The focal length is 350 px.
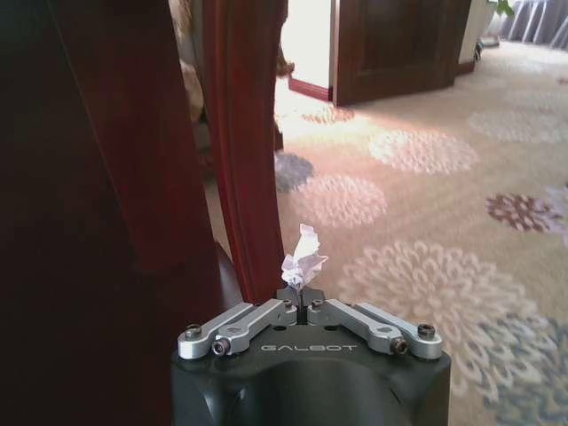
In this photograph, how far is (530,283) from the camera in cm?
83.0

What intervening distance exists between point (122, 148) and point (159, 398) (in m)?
0.46

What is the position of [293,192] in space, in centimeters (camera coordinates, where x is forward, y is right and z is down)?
(121.5, 4.7, -7.9)

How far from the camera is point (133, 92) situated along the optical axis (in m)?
0.63

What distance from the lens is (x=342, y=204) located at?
1.14 m

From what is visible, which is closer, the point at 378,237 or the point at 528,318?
the point at 528,318

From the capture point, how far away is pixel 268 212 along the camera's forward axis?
1.494 ft

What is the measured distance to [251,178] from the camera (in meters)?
0.42

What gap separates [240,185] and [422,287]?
60.8 centimetres

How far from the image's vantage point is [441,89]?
2152mm

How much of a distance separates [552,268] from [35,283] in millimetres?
1192

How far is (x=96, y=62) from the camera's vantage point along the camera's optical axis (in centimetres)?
58.4

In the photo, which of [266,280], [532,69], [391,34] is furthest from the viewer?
[532,69]

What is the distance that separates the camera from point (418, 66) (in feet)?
6.58

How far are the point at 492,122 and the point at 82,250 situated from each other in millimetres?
1824

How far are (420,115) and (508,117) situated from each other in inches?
16.52

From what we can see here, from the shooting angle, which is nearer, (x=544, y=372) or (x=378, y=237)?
(x=544, y=372)

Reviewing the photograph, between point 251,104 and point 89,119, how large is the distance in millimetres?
405

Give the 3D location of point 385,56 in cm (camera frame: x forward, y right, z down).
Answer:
(190.2, 58.4, -87.6)

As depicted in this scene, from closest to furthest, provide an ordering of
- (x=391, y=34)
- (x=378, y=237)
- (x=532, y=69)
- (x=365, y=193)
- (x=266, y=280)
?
(x=266, y=280)
(x=378, y=237)
(x=365, y=193)
(x=391, y=34)
(x=532, y=69)

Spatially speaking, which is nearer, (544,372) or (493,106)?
(544,372)

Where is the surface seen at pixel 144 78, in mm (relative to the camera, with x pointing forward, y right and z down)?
(632, -249, -250)

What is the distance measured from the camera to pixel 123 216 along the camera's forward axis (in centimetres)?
72.3
